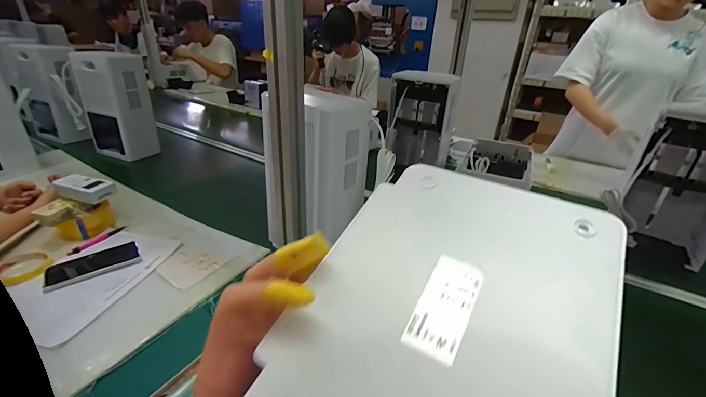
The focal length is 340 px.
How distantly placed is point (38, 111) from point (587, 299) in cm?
251.2

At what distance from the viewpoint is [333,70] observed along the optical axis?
2.002 metres

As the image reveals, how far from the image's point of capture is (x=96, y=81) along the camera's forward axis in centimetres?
118.2

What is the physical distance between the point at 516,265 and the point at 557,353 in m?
0.046

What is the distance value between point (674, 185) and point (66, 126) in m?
2.058

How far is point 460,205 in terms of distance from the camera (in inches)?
8.26

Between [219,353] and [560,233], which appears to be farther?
[560,233]

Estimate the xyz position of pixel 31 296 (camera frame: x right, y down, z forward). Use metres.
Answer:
(-0.591, 0.181, 0.618)

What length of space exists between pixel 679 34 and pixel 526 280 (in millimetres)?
1613

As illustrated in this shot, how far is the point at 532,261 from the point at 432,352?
7.7cm

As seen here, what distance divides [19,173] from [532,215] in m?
1.454

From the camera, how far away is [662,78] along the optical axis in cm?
120.6

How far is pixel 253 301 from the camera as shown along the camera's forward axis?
166mm

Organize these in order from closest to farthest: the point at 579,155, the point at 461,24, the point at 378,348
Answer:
1. the point at 378,348
2. the point at 461,24
3. the point at 579,155

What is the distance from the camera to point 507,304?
0.166 m

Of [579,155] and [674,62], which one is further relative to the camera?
[579,155]

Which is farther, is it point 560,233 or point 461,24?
point 461,24

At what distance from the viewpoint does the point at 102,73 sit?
1165mm

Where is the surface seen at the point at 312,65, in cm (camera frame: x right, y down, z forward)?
(-25.1, -82.0, 207.4)

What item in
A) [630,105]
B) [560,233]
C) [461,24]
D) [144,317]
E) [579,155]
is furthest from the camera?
[579,155]

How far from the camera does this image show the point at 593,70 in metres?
1.283

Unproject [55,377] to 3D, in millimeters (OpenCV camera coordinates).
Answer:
(-433, 260, 490)

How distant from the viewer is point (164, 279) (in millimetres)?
682
